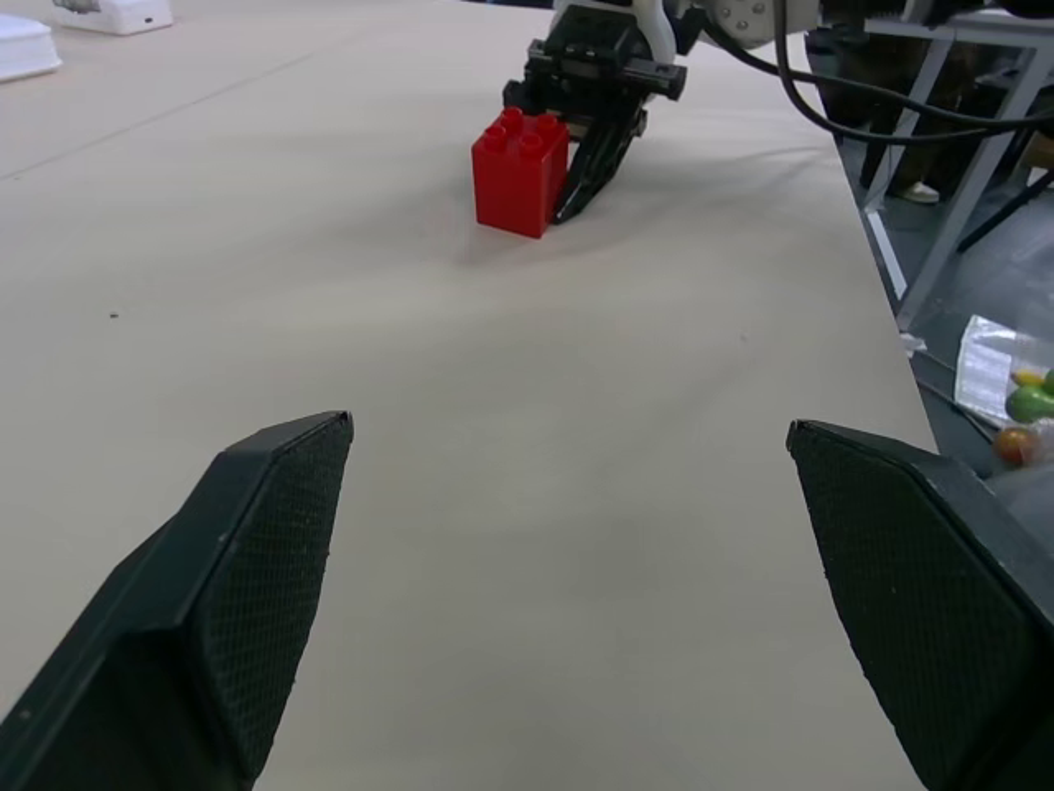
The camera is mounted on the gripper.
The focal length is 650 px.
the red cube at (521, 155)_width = 1.6 inches
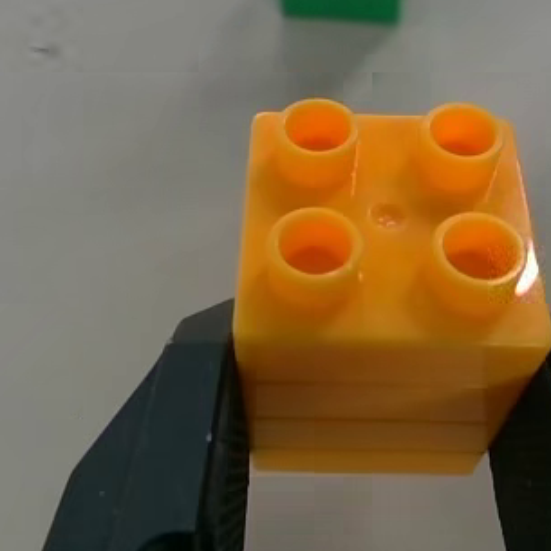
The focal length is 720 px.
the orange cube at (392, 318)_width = 1.3 inches
